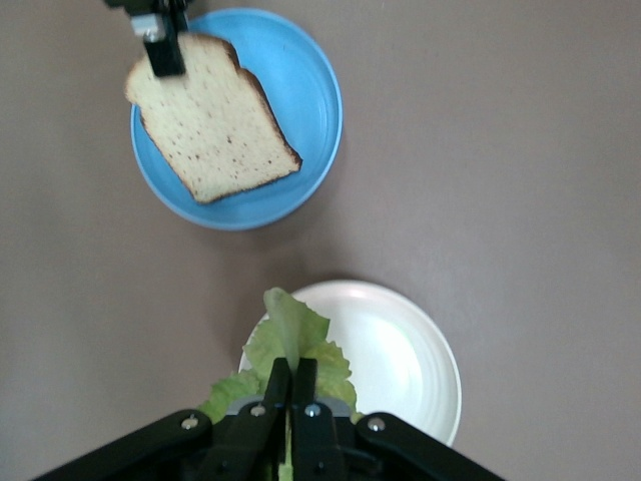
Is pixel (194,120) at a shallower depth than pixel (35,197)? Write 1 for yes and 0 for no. 1
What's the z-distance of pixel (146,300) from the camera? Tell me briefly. The depth of pixel (146,300) is 387 millimetres.
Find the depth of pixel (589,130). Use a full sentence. In this image, the depth of pixel (589,130) is roughly 341 millimetres.
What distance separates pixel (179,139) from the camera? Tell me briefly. In camera coordinates, pixel (179,139) has a depth of 335 millimetres.
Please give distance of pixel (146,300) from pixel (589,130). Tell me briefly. The distance separating pixel (146,300) and pixel (589,130) is roughly 445 millimetres.
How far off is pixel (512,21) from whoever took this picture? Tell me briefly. Pixel (512,21) lies at roughly 347 millimetres from the camera.
